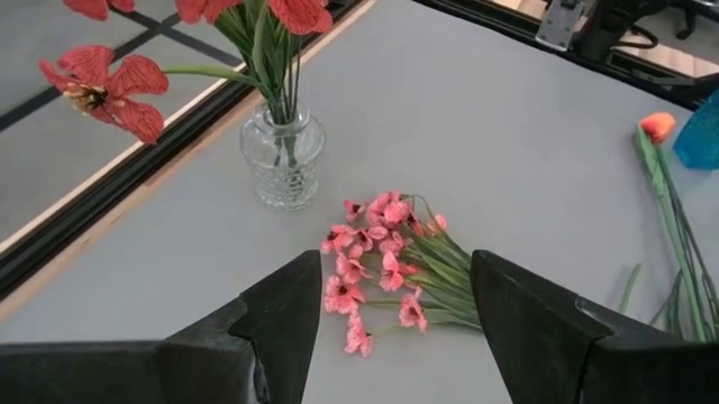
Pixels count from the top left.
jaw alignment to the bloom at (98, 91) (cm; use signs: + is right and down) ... (-8.8, -5.1)
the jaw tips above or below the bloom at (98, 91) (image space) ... below
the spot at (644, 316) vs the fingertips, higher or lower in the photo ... lower
